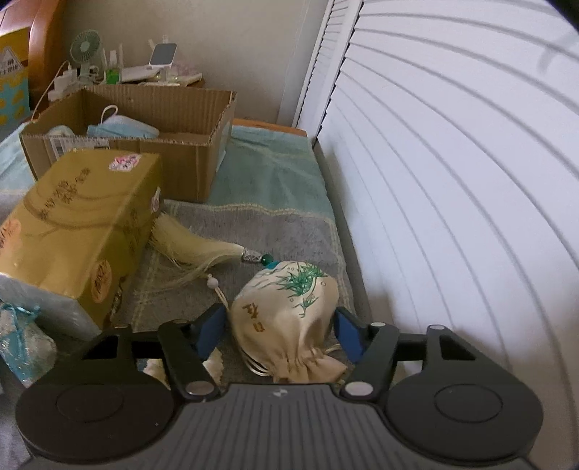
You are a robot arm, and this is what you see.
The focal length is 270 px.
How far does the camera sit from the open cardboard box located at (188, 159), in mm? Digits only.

200

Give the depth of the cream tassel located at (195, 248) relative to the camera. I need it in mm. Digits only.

181

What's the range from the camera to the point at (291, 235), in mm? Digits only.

225

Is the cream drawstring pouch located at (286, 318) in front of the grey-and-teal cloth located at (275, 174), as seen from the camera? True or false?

true

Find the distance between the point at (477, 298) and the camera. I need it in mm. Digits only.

106

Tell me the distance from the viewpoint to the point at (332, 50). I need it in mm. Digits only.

508

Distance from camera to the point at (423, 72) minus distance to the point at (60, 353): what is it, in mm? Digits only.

36

